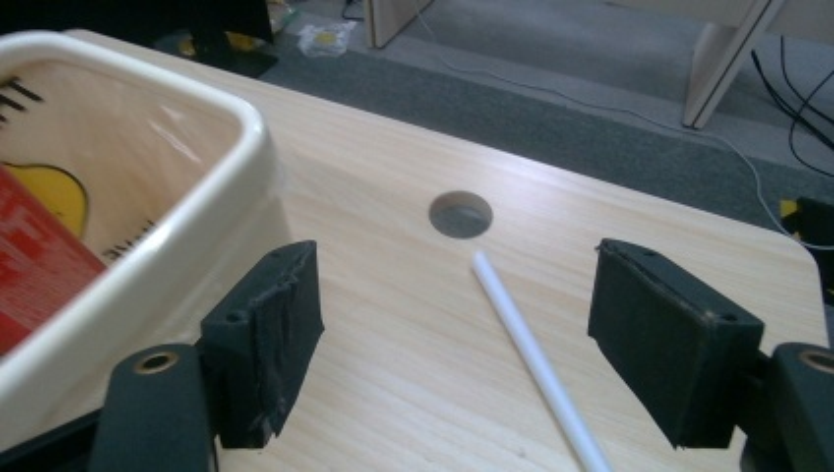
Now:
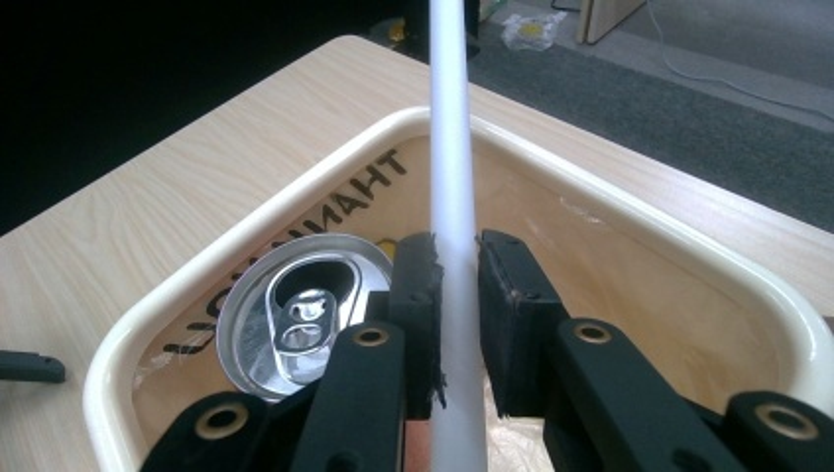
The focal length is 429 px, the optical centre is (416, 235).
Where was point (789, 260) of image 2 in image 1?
[437, 161]
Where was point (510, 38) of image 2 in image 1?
[306, 47]
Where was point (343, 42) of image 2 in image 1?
[69, 36]
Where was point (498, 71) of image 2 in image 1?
[298, 78]
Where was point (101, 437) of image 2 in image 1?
out of view
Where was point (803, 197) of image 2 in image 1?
[551, 155]
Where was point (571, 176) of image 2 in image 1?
[144, 69]
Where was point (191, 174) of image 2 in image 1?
out of view
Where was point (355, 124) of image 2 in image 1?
hidden
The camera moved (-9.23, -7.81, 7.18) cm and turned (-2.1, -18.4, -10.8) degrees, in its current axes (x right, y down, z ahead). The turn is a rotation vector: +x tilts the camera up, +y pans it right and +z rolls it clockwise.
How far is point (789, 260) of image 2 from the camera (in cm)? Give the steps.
Same point in image 1: (437, 161)
Lens distortion: small
Corrected for the turn = (437, 161) rotated by (2.1, 18.4, 10.8) degrees = (599, 158)
Disparity in x = 599 − 789 = -190 px
Pixels from centre = 599 − 416 = 183 px
Depth = (focal length × move right − pixels from centre × move ahead) / disparity = (429 × (-9.23) − 183 × 7.18) / (-190) = (-3959.67 − 1313.94) / (-190) = -5273.61 / (-190) = 27.8 cm
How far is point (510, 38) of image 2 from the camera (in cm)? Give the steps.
Same point in image 1: (306, 47)
Lens distortion: small
Corrected for the turn = (306, 47) rotated by (2.1, 18.4, 10.8) degrees = (483, 27)
Disparity in x = 483 − 510 = -27 px
Pixels from centre = 483 − 416 = 67 px
Depth = (focal length × move right − pixels from centre × move ahead) / disparity = (429 × (-9.23) − 67 × 7.18) / (-27) = (-3959.67 − 481.06) / (-27) = -4440.73 / (-27) = 164.5 cm
